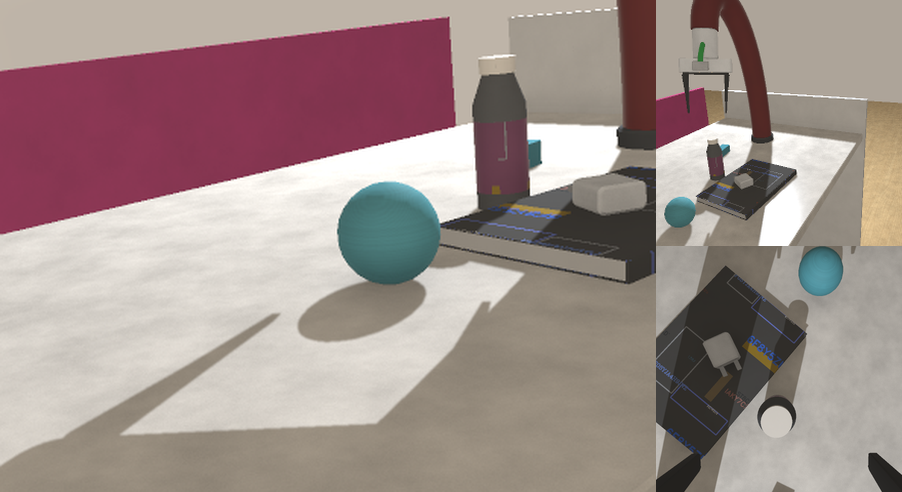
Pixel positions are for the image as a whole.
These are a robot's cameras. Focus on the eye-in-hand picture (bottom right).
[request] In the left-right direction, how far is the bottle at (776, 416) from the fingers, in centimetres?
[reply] 1.1 centimetres left, approximately.
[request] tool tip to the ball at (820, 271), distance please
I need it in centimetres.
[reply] The gap is 25.0 centimetres.
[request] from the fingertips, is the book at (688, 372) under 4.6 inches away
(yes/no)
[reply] No
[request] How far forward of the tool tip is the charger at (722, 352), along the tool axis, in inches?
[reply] Still 6.7 inches.
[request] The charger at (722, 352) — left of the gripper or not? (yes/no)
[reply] Yes
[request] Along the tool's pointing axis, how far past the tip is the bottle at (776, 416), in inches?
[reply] Approx. 2.9 inches.
